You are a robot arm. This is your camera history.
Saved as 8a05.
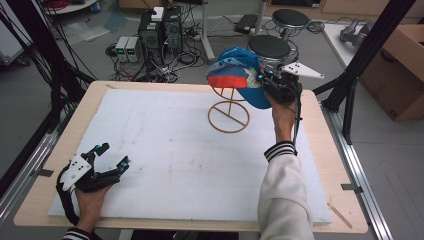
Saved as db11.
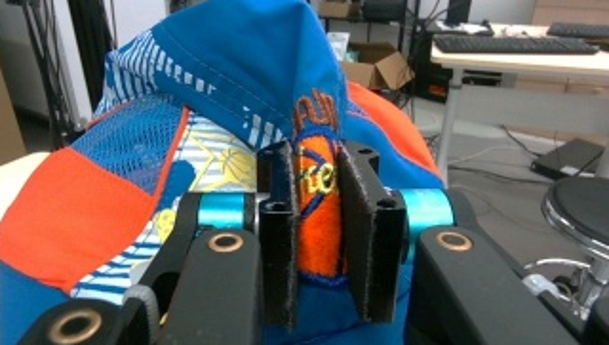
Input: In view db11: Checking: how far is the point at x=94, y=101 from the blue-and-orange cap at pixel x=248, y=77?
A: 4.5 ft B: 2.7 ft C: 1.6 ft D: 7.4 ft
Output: A
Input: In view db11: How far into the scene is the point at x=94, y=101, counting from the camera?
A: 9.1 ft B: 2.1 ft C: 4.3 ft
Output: C
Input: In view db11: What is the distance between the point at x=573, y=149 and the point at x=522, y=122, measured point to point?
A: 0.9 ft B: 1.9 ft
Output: B
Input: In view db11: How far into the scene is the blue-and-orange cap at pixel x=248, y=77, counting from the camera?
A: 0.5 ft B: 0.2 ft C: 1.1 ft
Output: A
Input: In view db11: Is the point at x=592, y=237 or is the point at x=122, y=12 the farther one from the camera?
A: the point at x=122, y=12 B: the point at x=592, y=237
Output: A
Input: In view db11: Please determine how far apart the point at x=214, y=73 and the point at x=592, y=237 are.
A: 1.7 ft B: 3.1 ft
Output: B
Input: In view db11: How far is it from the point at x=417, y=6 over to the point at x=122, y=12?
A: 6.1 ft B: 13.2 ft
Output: A
